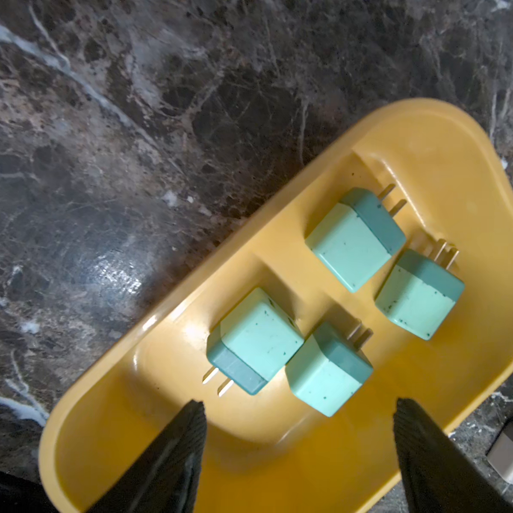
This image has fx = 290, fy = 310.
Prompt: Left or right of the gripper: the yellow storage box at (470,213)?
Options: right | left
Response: right

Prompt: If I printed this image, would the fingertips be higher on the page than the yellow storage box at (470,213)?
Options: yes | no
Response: no

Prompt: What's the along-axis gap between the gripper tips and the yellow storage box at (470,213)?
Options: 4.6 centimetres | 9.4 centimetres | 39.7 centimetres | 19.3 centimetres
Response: 9.4 centimetres

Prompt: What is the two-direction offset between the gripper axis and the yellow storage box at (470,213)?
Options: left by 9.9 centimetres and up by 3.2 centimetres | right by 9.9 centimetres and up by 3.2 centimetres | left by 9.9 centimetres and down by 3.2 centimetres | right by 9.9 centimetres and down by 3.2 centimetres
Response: right by 9.9 centimetres and up by 3.2 centimetres

